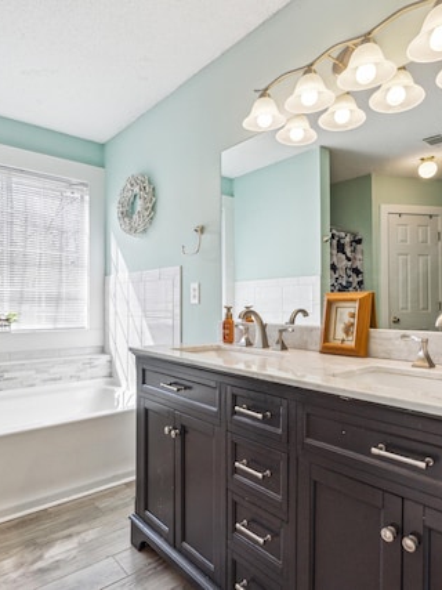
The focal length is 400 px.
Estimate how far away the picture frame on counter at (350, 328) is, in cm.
161.6
